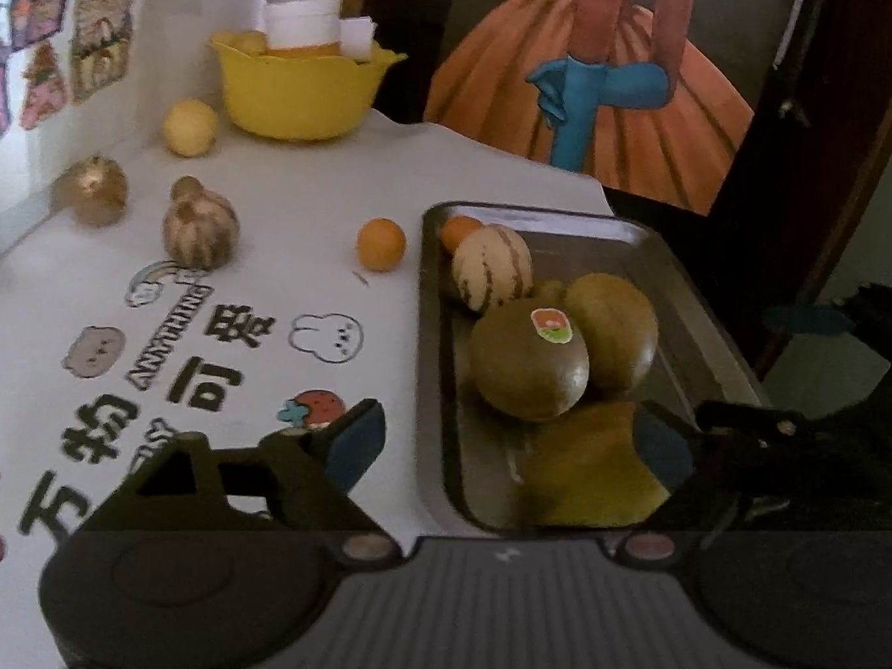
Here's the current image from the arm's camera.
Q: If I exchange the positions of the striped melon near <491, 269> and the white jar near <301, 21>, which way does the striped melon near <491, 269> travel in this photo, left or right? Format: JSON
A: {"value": "left"}
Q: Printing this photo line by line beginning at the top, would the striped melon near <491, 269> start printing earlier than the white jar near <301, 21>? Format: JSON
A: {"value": "no"}
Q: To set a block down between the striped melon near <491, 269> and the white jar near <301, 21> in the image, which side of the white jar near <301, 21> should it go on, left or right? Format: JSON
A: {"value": "right"}
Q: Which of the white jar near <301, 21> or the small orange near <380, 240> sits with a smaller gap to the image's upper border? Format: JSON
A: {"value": "the white jar"}
